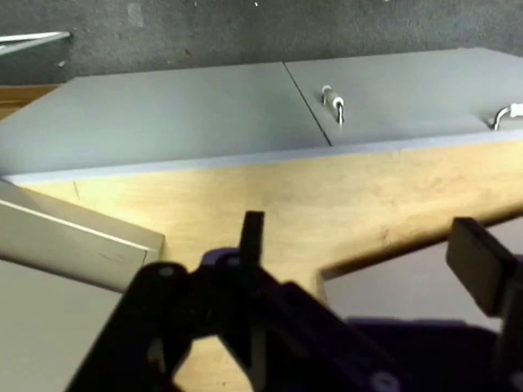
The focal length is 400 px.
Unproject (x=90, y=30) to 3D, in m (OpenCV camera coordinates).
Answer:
(-0.487, -0.470, 1.157)

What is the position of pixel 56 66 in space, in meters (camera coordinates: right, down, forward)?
(-0.601, -0.380, 1.198)

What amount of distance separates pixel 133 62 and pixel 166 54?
99 mm

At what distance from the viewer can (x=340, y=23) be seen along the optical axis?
1.186 metres

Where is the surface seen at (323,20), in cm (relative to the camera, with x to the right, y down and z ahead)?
(18.3, -51.9, 117.8)

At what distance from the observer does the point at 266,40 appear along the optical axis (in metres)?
1.194

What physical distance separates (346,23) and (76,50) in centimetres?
79.3

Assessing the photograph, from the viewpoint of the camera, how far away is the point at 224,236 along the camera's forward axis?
494mm

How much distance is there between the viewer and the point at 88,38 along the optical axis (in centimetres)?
116.6

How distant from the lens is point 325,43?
120.9cm

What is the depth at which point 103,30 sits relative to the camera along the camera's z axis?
1157 millimetres

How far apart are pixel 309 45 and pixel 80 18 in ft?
2.154

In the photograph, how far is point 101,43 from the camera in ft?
3.845

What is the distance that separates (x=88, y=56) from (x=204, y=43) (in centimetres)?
34.3

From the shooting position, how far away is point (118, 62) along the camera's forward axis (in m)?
1.199

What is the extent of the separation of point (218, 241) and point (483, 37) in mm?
1198

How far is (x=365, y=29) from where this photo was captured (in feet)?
3.936
